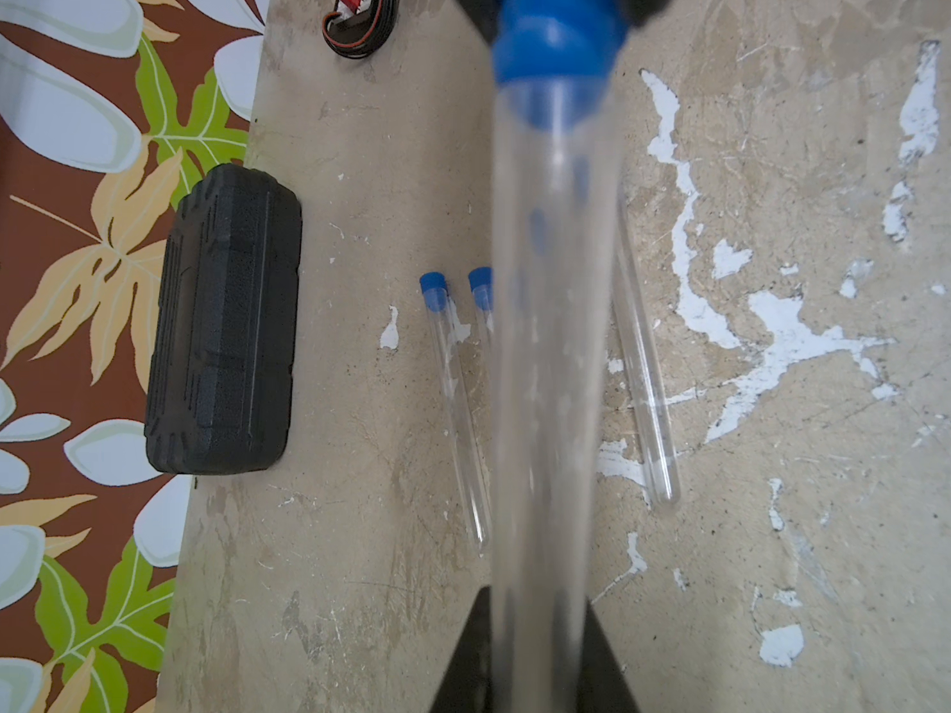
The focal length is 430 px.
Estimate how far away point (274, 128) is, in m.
0.479
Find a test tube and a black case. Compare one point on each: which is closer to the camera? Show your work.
Test tube: pixel (475, 498), depth ≈ 24.9 cm
Black case: pixel (226, 322), depth ≈ 34.1 cm
Compare the depths: 24.9 < 34.1
Answer: test tube
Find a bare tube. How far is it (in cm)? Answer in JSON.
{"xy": [543, 590], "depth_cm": 6.2}
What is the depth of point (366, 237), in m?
0.347
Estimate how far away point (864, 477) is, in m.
0.151
